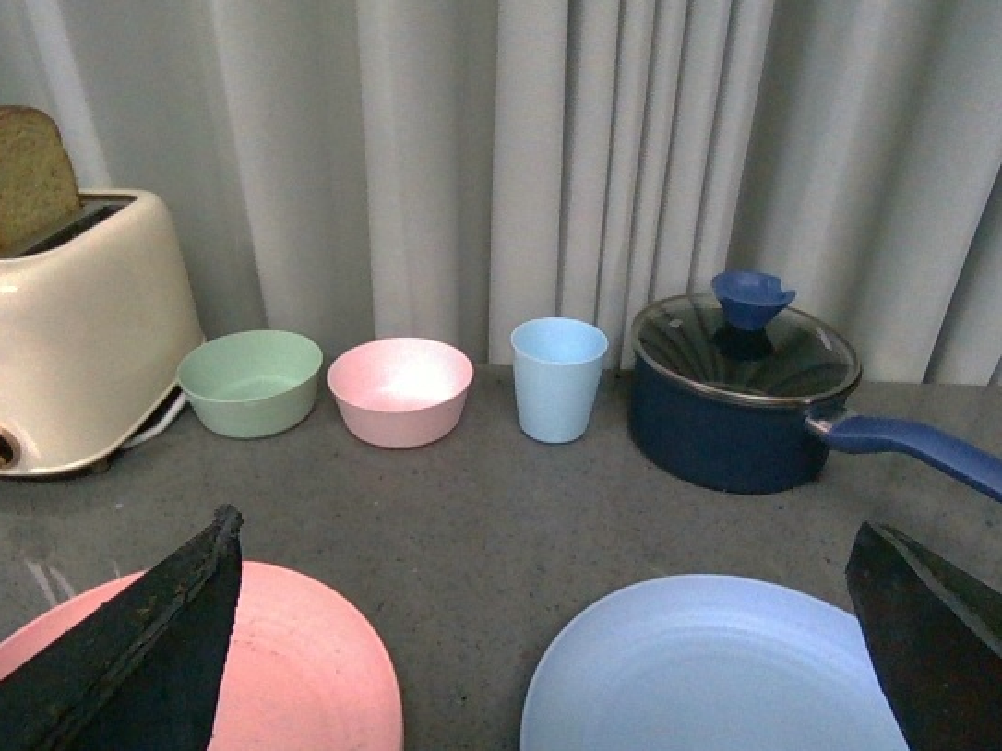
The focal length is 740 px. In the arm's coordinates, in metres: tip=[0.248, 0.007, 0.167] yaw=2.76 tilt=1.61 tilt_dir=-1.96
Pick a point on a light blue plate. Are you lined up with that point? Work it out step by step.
Light blue plate: pixel (696, 692)
Spot straight below the gripper: below the picture
Offset right in the picture ≈ 0.100 m
Offset up in the picture ≈ 0.188 m
Picture right, in the arm's axes = (cos(yaw), sin(yaw)) = (cos(2.76), sin(2.76)) = (-0.928, 0.372)
Picture up, in the arm's axes = (-sin(yaw), cos(yaw)) = (-0.372, -0.928)
Move = offset right × picture right + offset up × picture up = 0.100 × (-0.928, 0.372) + 0.188 × (-0.372, -0.928) = (-0.163, -0.137) m
Goal = tip + move = (0.248, 0.007) + (-0.163, -0.137) = (0.085, -0.130) m
Length of the move = √((-0.163)² + (-0.137)²) = 0.213 m
Lined up (within 0.02 m)? 0.213 ≥ 0.02, so no
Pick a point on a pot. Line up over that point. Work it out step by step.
Pot: pixel (746, 379)
Spot straight below the gripper: below the picture
Offset right in the picture ≈ 0.172 m
Offset up in the picture ≈ 0.374 m
Picture right, in the arm's axes = (cos(yaw), sin(yaw)) = (cos(2.76), sin(2.76)) = (-0.928, 0.372)
Picture up, in the arm's axes = (-sin(yaw), cos(yaw)) = (-0.372, -0.928)
Move = offset right × picture right + offset up × picture up = 0.172 × (-0.928, 0.372) + 0.374 × (-0.372, -0.928) = (-0.299, -0.283) m
Goal = tip + move = (0.248, 0.007) + (-0.299, -0.283) = (-0.051, -0.276) m
Length of the move = √((-0.299)² + (-0.283)²) = 0.412 m
Already lined up (within 0.02 m)? 0.412 ≥ 0.02, so no
